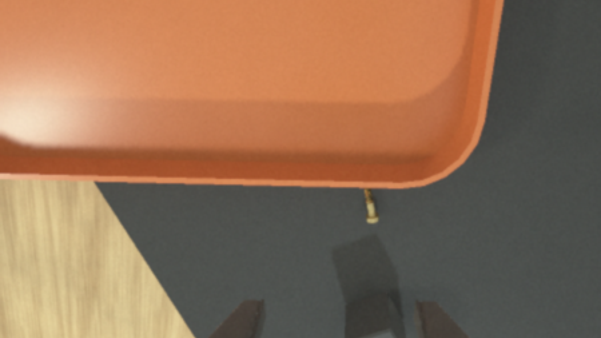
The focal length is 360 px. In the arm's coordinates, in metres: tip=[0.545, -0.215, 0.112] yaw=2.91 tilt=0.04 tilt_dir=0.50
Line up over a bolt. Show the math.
Bolt: pixel (371, 213)
Where the gripper would land: (345, 182)
Error right in the picture ≈ 0.015 m
Error up in the picture ≈ -0.016 m
Picture right, in the arm's axes = (cos(yaw), sin(yaw)) = (cos(2.91), sin(2.91)) = (-0.973, 0.230)
Picture up, in the arm's axes = (-sin(yaw), cos(yaw)) = (-0.230, -0.973)
Move = error right · picture right + error up · picture up = 0.015 · (-0.973, 0.230) + (-0.016) · (-0.230, -0.973) = (-0.011, 0.019) m
Target = tip + move = (0.545, -0.215) + (-0.011, 0.019) = (0.534, -0.196) m
Length of the move = √((-0.011)² + 0.019²) = 0.022 m
Already lined up (within 0.02 m)? 0.022 ≥ 0.02, so no
